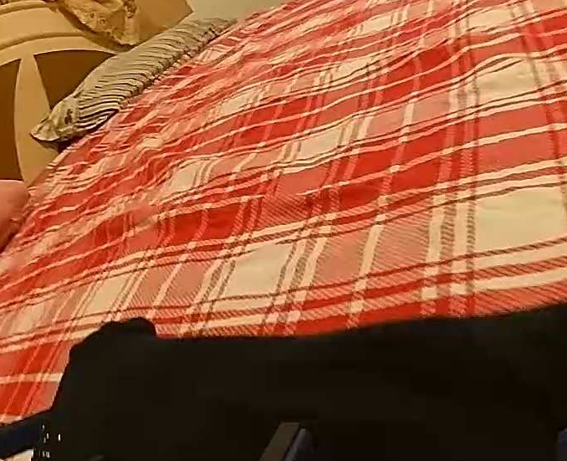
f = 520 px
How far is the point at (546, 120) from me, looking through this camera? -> about 27.6 cm
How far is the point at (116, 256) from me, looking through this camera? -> about 47.2 cm
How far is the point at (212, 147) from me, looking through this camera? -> about 56.0 cm
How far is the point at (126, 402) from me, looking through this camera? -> about 23.3 cm
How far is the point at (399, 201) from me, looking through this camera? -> about 29.3 cm
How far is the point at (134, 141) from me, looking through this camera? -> about 82.9 cm
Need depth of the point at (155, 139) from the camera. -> about 74.8 cm
